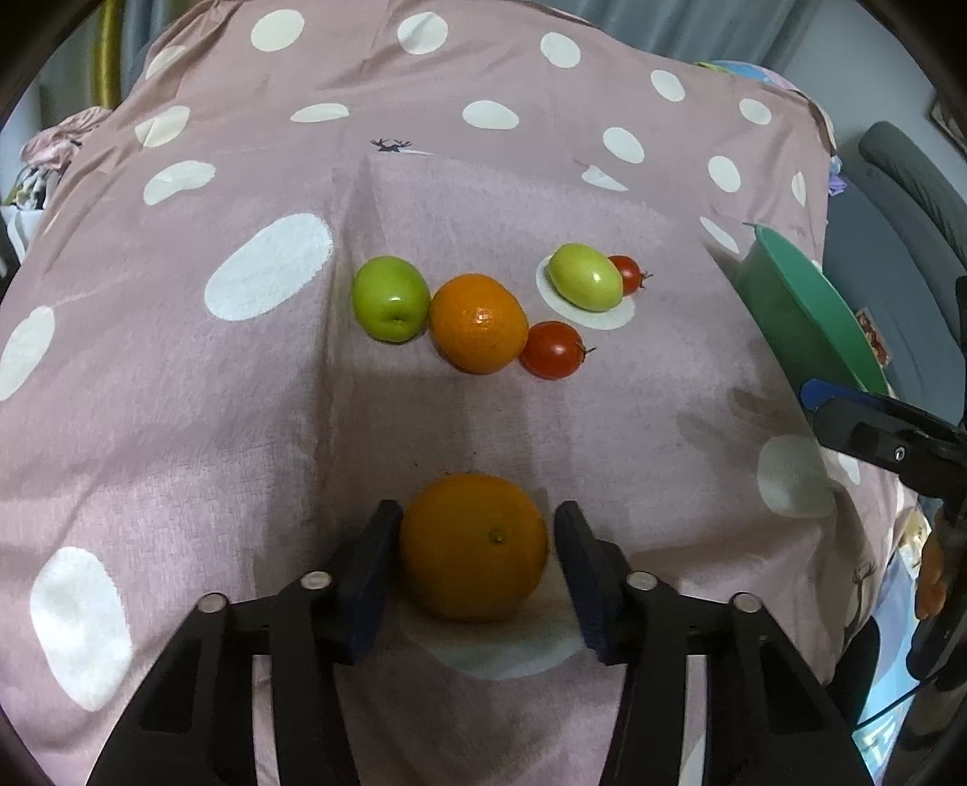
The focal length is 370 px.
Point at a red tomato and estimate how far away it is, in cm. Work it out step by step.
Pixel: (555, 353)
Edge pixels: (533, 374), (571, 326)
Size in pixels = √((571 − 533)² + (374 − 326)²) = 61 px
True size ≈ 2.9 cm
Depth = focal length × true size ÷ size in pixels = 370 × 2.9 ÷ 61 = 17.6 cm
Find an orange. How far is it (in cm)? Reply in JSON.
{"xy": [471, 533], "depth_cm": 9.3}
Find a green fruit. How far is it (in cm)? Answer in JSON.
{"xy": [391, 293], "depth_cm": 14.8}
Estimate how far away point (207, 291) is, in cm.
14.1
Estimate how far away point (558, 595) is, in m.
0.11
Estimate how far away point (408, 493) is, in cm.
13.3
